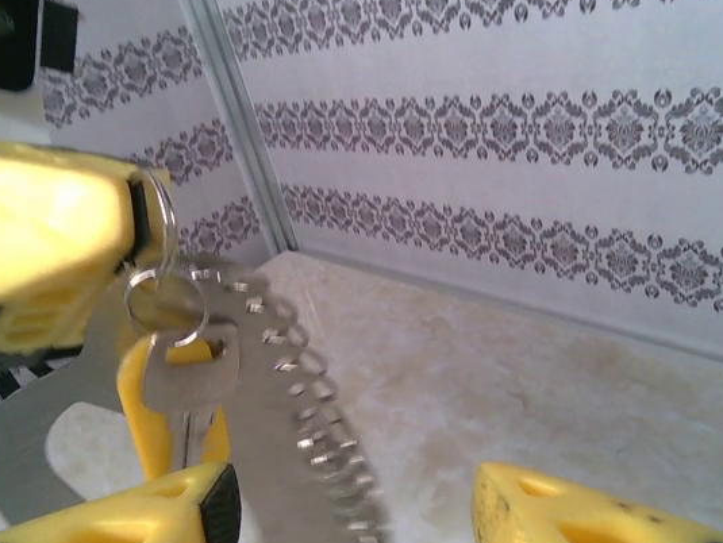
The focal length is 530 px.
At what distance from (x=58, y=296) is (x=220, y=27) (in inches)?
30.34

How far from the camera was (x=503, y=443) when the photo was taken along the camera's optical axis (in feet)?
1.516

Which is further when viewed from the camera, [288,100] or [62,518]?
[288,100]

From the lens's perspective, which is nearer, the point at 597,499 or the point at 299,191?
the point at 597,499

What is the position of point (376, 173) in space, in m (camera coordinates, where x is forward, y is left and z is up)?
(0.720, -0.020, 0.131)

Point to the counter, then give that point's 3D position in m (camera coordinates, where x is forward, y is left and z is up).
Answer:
(568, 377), at (0.512, -0.199, -0.102)

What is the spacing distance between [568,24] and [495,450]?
1.218 ft

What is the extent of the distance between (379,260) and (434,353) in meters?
0.250

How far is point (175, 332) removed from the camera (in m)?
0.122

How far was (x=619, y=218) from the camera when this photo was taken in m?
0.513

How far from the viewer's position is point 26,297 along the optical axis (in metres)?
0.110

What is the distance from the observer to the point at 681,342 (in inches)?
20.74

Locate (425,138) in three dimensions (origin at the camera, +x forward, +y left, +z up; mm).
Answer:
(633, -75, 157)

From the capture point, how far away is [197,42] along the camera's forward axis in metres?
0.780

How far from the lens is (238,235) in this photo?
90.2 cm

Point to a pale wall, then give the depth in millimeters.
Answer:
[527,120], 531 millimeters

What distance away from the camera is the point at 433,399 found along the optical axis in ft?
1.734

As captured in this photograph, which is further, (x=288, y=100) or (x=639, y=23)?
(x=288, y=100)

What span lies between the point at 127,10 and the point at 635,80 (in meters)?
0.632

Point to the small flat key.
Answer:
[189, 370]

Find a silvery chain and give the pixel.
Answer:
(323, 445)
